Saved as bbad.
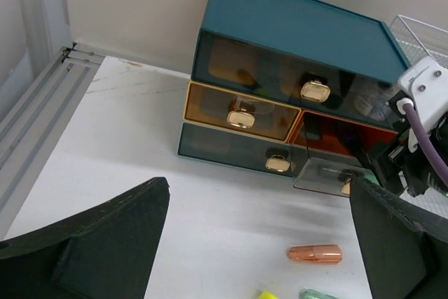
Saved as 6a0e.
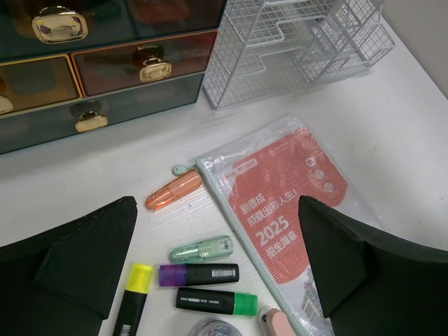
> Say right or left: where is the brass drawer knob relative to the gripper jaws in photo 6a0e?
left
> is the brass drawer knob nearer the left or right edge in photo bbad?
right
